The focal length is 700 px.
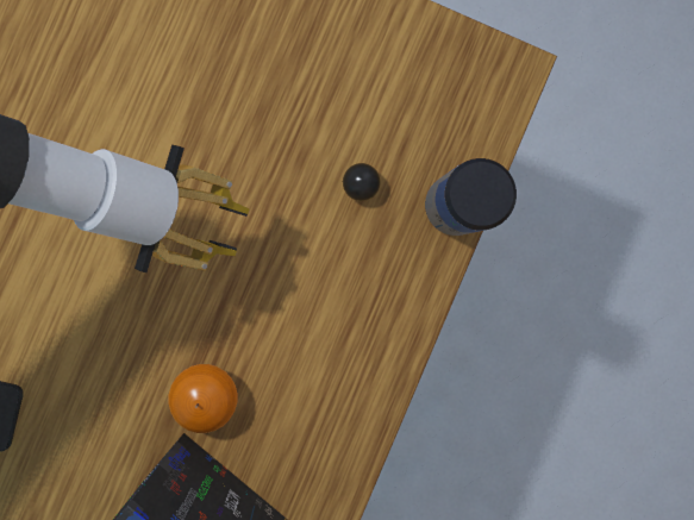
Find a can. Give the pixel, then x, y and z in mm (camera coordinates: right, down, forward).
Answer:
[471,198], at (113, -56, 633)

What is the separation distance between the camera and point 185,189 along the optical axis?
1.877 feet

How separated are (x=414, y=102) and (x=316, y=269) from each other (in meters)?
0.209

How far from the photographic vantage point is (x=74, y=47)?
29.02 inches

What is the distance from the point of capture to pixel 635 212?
1483 millimetres

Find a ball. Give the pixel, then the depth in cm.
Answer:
(361, 182), 71.1 cm

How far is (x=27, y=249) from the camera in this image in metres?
0.733

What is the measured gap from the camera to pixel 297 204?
747 millimetres

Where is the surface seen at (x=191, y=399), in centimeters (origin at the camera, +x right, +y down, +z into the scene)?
(-15.3, 13.6, 67.8)

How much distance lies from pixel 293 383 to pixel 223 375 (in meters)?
0.083

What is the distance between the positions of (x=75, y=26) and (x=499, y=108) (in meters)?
0.462

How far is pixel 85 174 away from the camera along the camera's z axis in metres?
0.495

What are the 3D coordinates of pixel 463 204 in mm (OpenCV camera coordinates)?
(105, -51, 632)

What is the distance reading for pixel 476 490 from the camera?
146.3 centimetres

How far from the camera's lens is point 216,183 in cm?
59.4

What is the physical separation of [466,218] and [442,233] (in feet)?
0.401
